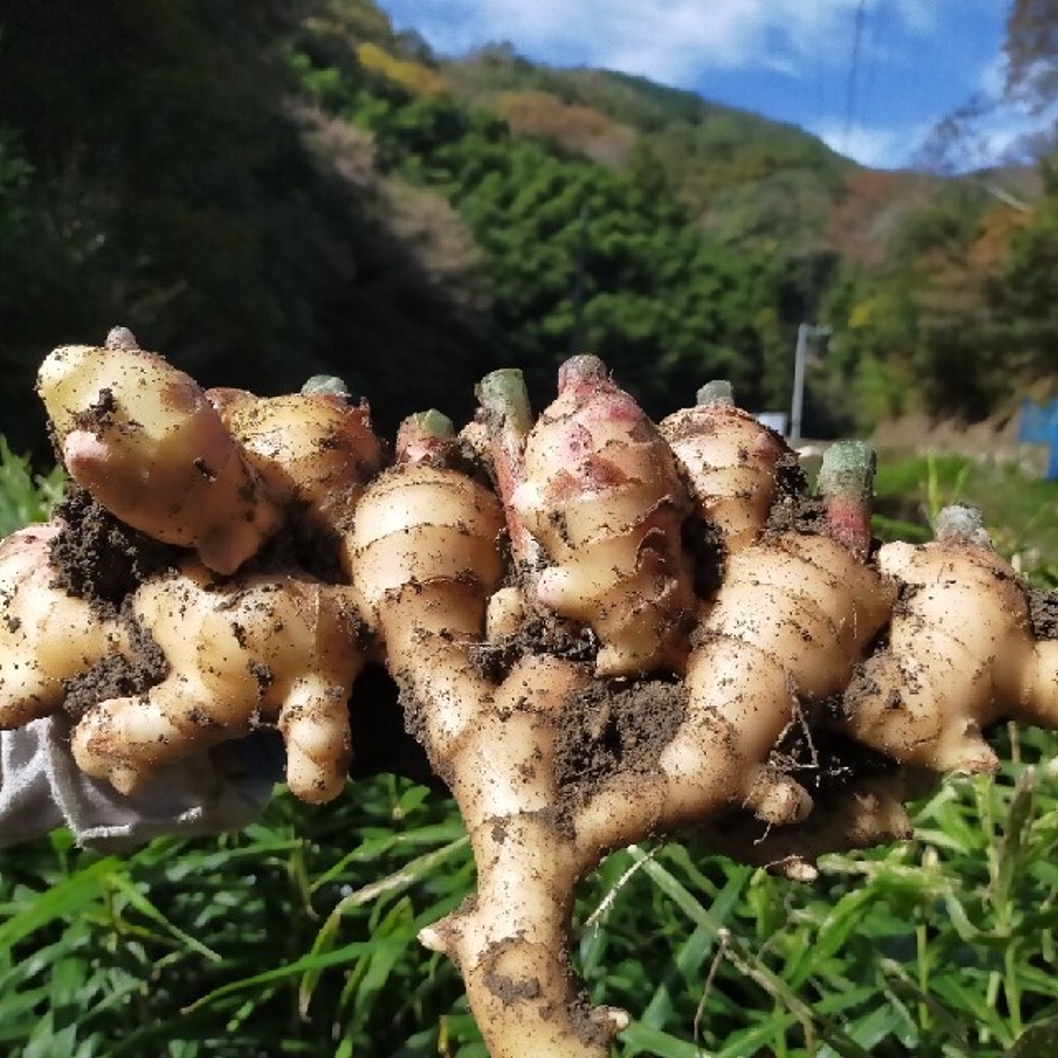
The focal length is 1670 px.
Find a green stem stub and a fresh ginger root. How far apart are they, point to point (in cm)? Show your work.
Green stem stub: pixel (848, 493), depth ≈ 42.9 cm
Fresh ginger root: pixel (607, 521), depth ≈ 40.0 cm
Difference in the image plane ≈ 6.4 cm
Depth difference = 42.9 - 40.0 = 2.9 cm
Straight-line distance = √(difference in the image plane² + depth difference²) = √(6.4² + 2.9²) = 7.0 cm
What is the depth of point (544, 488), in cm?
40.6
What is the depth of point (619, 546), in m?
0.40
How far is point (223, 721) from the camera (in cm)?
42.8
